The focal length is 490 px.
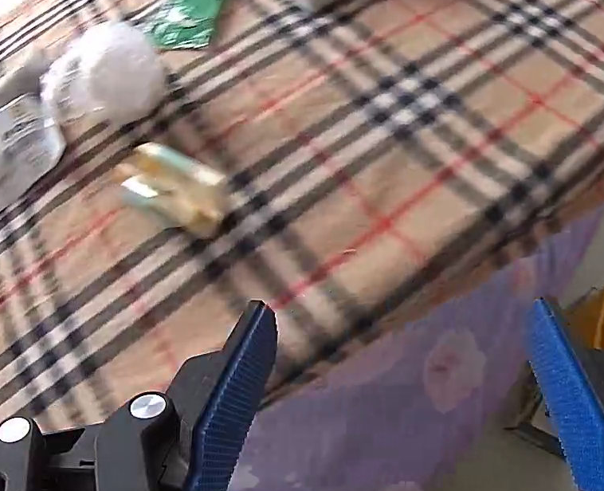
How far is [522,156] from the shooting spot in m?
0.20

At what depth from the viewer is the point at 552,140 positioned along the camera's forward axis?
0.20 metres

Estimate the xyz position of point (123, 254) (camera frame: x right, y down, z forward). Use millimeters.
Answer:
(-80, 6, 209)

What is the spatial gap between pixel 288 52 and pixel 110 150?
0.356ft

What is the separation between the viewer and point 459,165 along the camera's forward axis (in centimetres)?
20.2

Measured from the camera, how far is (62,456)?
7.8cm

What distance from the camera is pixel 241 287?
0.19m

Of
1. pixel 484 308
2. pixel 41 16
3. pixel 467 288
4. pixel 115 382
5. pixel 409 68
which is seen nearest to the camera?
pixel 115 382

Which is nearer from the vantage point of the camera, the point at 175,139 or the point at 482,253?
the point at 482,253

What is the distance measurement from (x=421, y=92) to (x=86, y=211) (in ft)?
0.57

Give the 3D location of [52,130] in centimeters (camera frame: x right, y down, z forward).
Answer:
(-14.0, -5.7, 24.1)

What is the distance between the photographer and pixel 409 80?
0.23 metres

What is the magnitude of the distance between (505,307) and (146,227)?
1.164 ft

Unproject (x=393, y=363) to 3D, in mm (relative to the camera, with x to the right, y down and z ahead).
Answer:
(76, 104, 416)

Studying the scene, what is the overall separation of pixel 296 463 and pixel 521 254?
0.28 m

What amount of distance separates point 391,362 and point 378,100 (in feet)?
0.85

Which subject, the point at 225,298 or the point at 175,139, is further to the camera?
the point at 175,139

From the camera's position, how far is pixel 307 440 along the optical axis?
15.62 inches

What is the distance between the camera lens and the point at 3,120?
23.7cm

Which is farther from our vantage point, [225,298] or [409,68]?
[409,68]

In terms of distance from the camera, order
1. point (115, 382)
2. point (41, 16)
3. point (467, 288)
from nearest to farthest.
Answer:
point (115, 382) < point (467, 288) < point (41, 16)

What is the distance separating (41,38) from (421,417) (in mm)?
437

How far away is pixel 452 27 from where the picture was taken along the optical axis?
24.2 centimetres
